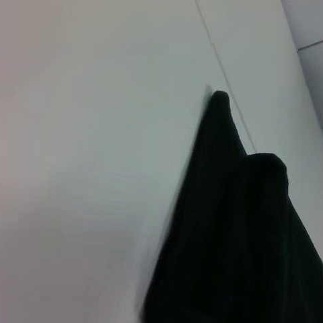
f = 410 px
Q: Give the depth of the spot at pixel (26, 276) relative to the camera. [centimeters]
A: It's roughly 12.8 centimeters from the lens.
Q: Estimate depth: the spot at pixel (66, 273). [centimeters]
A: Maybe 14.3 centimeters.
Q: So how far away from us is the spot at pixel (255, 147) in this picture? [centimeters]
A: Somewhere near 40.9 centimeters.
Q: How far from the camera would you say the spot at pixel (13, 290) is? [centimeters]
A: About 12.3 centimeters.
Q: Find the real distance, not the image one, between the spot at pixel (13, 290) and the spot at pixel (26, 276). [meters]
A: Estimated: 0.006 meters.
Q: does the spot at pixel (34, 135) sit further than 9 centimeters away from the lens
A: Yes
